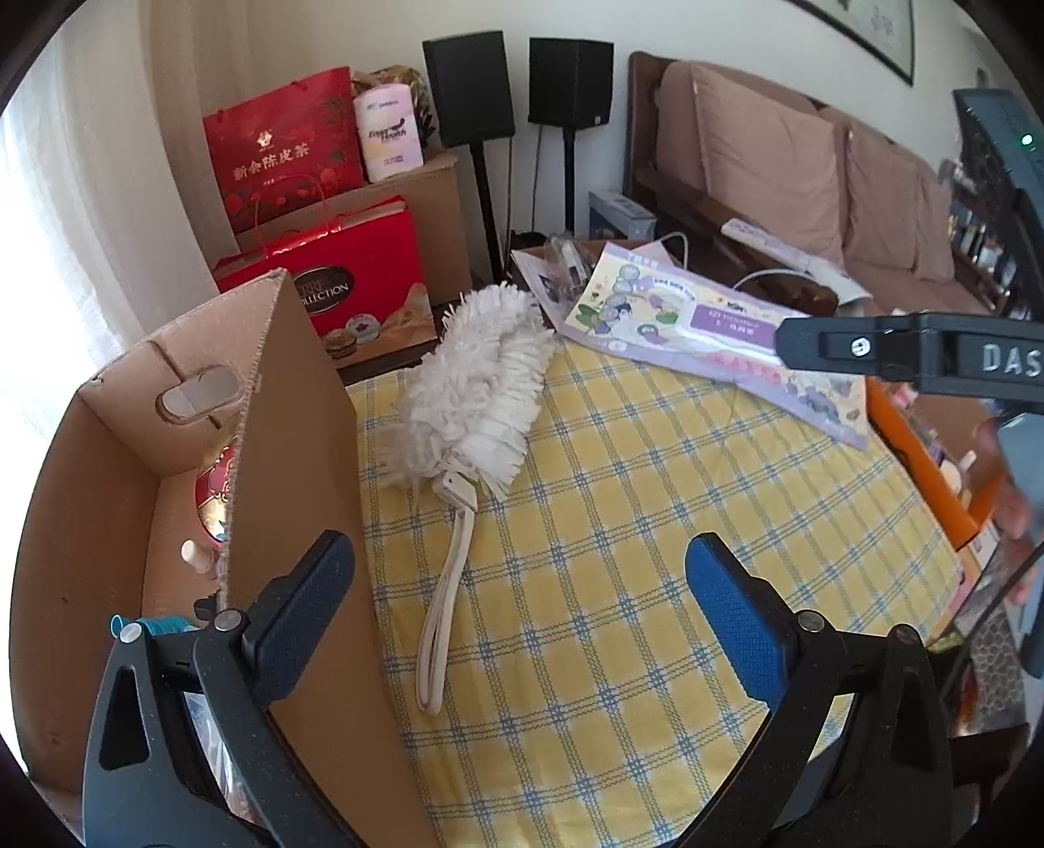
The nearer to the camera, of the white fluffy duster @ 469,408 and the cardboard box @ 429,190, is the white fluffy duster.
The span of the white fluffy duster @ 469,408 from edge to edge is 3 in.
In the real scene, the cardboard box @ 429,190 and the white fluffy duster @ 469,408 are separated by 19 in, point to point.
